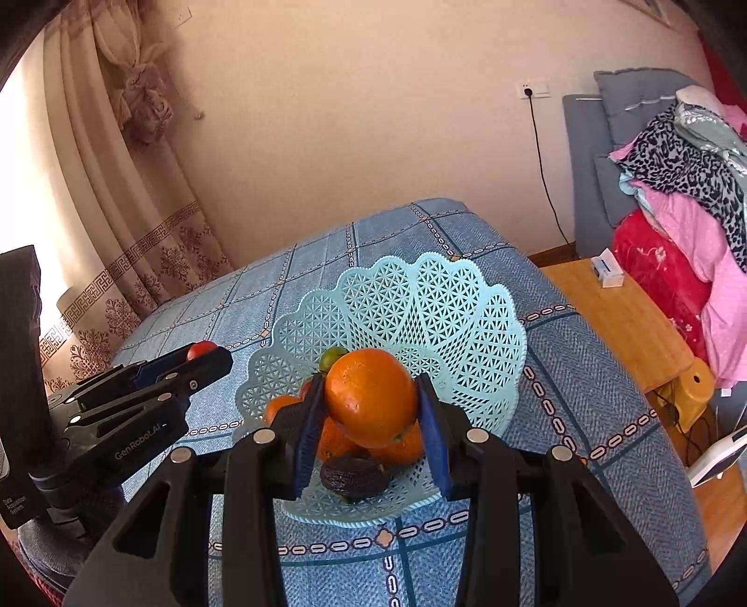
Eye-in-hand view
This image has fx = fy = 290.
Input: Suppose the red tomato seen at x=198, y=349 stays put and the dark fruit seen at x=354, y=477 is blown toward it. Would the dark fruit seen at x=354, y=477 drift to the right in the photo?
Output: no
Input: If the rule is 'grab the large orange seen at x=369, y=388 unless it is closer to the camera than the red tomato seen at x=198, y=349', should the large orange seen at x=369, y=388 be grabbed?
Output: no
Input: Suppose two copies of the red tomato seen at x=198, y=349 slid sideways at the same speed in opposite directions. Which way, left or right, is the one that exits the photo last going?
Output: right
